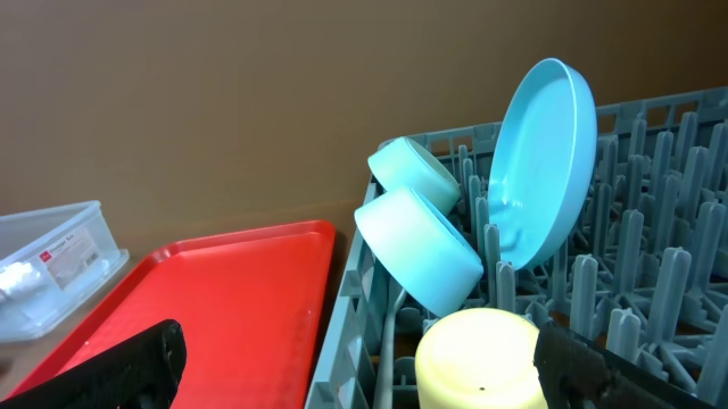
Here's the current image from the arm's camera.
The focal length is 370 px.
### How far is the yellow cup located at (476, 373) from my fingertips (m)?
approx 0.081 metres

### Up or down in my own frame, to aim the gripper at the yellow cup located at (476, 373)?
Move down.

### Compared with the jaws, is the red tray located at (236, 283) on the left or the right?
Left.

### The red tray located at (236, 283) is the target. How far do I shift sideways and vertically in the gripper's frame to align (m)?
It's 0.160 metres left and 0.216 metres down.

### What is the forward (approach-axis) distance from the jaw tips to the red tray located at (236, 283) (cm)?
31.1 centimetres from the fingertips.

